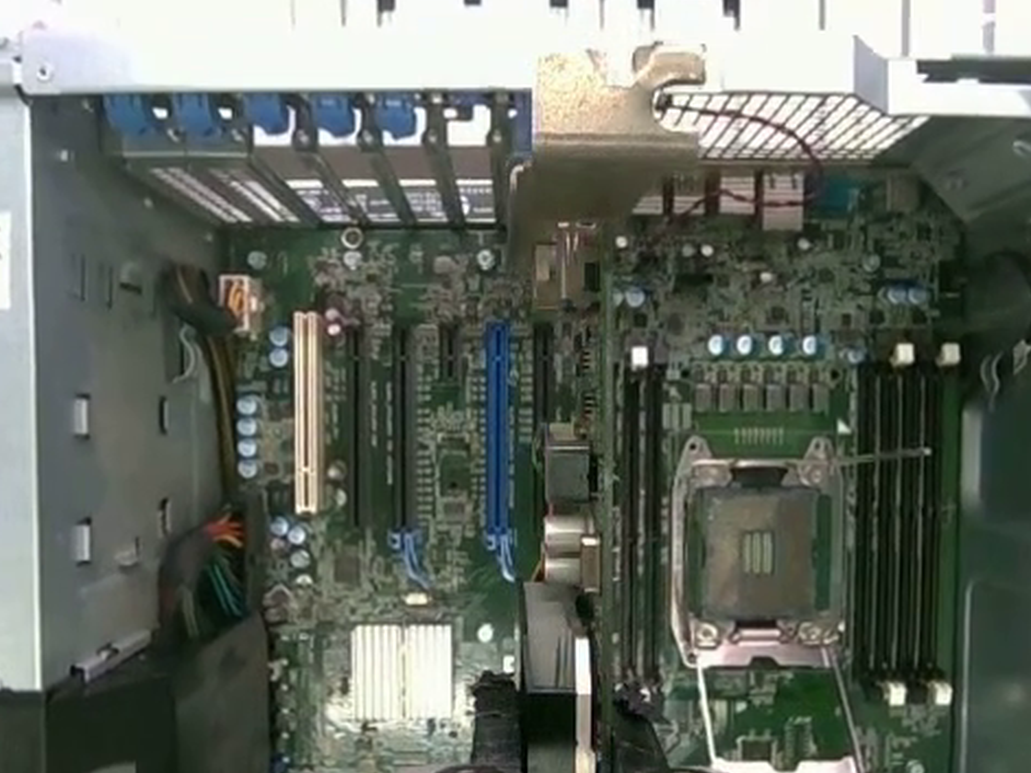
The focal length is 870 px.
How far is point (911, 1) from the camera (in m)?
0.398
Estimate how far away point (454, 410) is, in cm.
38.1
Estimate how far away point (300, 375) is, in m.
0.367
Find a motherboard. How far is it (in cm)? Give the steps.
Position in the image: (745, 362)
Edge pixels: (244, 491), (953, 491)
Size in pixels = 953 - 244 = 709 px
Real size ≈ 31.4 cm
Distance from the camera = focal length × real size / size in pixels = 870 × 31.4 / 709 = 38.5 cm
